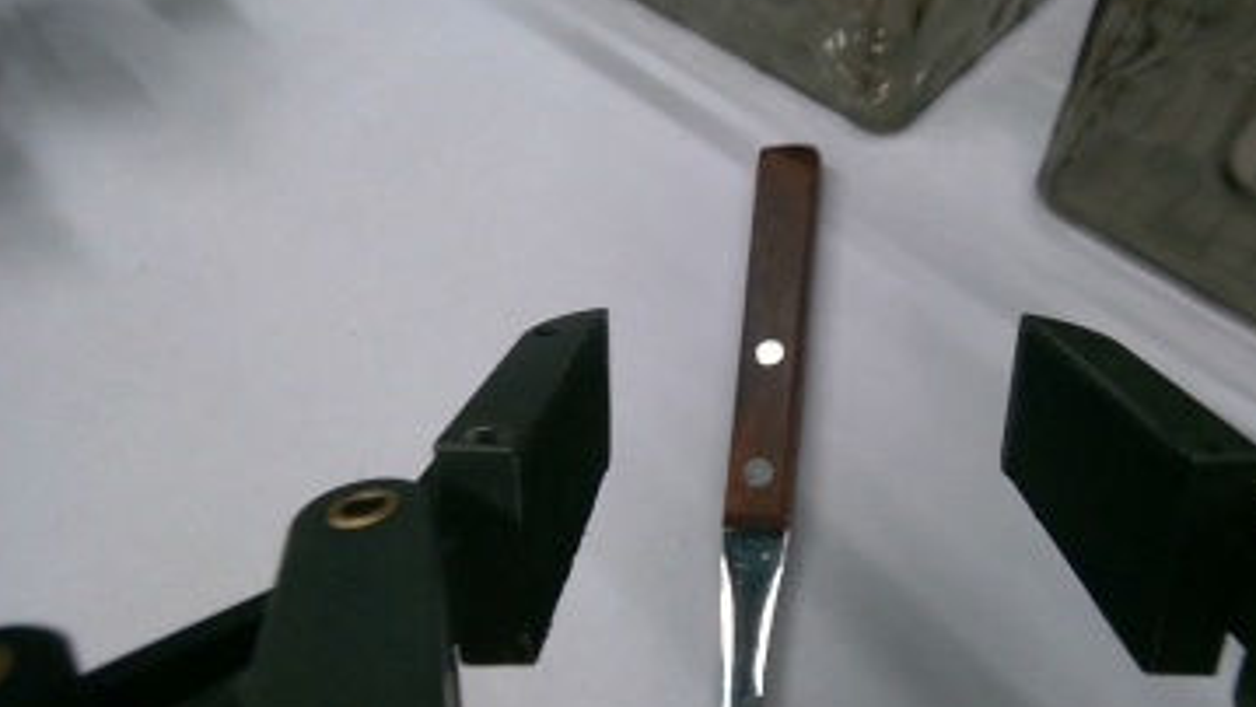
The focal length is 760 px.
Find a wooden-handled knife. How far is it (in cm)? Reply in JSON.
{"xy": [781, 225], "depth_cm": 18.1}
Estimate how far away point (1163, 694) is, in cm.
12.8
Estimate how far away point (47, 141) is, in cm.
25.0
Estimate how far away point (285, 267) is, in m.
0.207
